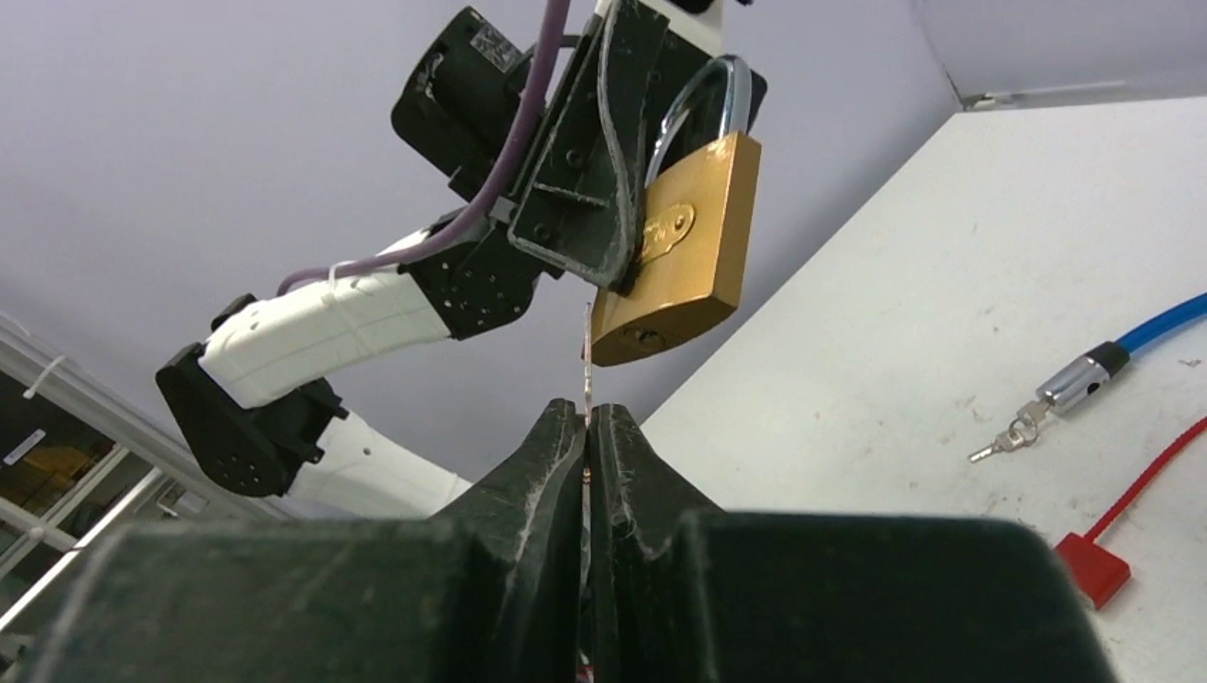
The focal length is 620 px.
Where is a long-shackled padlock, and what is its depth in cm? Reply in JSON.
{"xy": [681, 299], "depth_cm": 15.1}
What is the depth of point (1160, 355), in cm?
43.6
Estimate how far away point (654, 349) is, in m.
0.18
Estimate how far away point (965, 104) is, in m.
0.87
